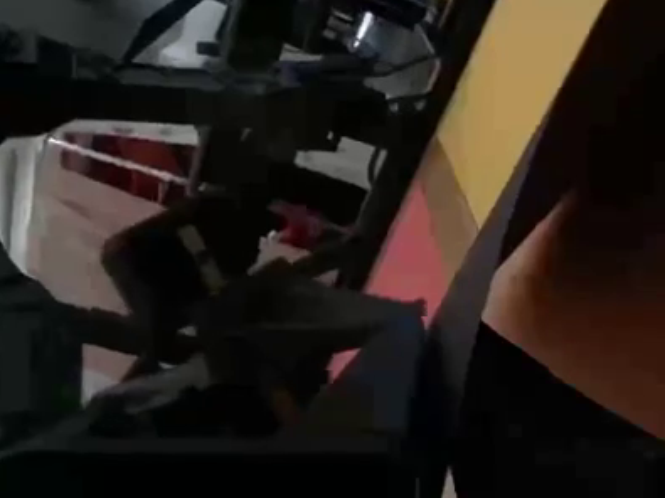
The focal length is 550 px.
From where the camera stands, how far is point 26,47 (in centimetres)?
40.5

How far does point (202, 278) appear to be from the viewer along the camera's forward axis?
0.24 m

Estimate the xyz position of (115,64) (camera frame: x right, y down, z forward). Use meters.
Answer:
(-0.167, -0.143, 0.434)

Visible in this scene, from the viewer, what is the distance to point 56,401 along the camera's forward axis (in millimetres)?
263

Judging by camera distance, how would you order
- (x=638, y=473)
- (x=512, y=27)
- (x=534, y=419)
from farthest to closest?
(x=512, y=27) → (x=534, y=419) → (x=638, y=473)

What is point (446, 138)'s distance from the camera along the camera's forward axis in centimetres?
49.0

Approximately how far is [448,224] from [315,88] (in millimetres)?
172

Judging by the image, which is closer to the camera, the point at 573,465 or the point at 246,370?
the point at 573,465

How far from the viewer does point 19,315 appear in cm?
28.0

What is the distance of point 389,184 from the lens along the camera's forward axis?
540 millimetres

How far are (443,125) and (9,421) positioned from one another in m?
0.40

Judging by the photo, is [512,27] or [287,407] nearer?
[287,407]

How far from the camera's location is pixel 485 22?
0.46 metres

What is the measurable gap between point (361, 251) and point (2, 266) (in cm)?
32.5

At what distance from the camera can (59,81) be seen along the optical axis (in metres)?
0.41

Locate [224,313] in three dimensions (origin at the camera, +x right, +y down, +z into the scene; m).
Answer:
(-0.041, 0.025, 0.216)

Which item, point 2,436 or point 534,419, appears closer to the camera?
point 534,419

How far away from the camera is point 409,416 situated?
2.53 inches

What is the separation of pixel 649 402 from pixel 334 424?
158mm

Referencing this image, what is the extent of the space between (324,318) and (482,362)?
0.14m

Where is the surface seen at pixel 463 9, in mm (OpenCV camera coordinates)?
(112, -204, 453)

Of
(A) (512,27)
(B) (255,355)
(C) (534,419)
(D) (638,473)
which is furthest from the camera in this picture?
(A) (512,27)

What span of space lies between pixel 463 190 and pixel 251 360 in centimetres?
25.2
